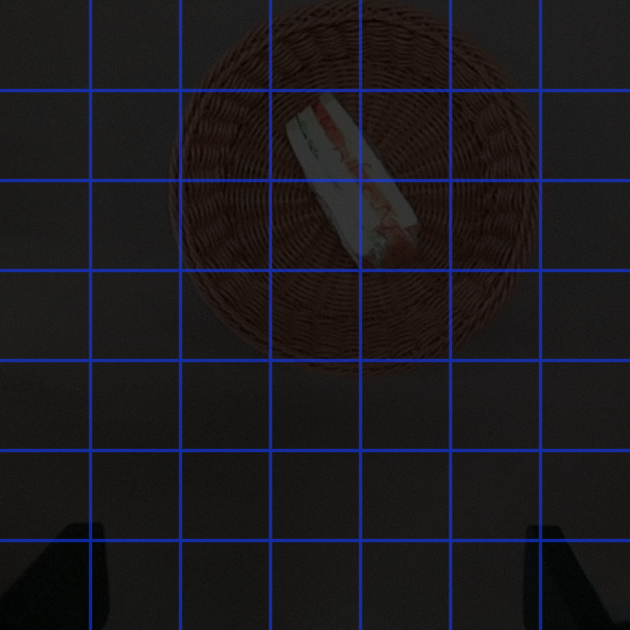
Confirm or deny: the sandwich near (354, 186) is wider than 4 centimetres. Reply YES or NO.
YES.
